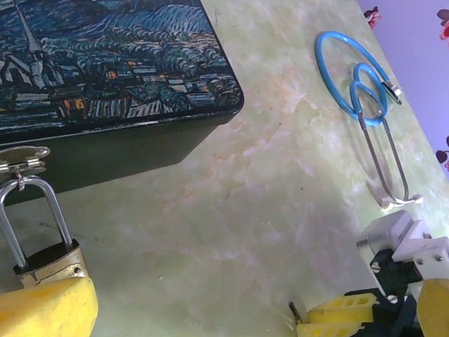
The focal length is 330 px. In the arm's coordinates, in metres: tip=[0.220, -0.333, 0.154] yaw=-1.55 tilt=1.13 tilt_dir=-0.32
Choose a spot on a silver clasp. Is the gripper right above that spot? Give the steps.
Silver clasp: at (17, 159)
Spot straight below the gripper: (121, 311)
Error right in the picture ≈ -0.071 m
Error up in the picture ≈ 0.044 m
Picture right, in the arm's axes = (cos(yaw), sin(yaw)) = (cos(-1.55), sin(-1.55)) = (0.021, -1.000)
Picture up, in the arm's axes = (-sin(yaw), cos(yaw)) = (1.000, 0.021)
Move = error right × picture right + error up × picture up = -0.071 × (0.021, -1.000) + 0.044 × (1.000, 0.021) = (0.043, 0.072) m
New position = tip + move = (0.220, -0.333) + (0.043, 0.072) = (0.263, -0.261) m
Length of the move = √(0.043² + 0.072²) = 0.084 m
Lined up (within 0.02 m)? 0.084 ≥ 0.02, so no
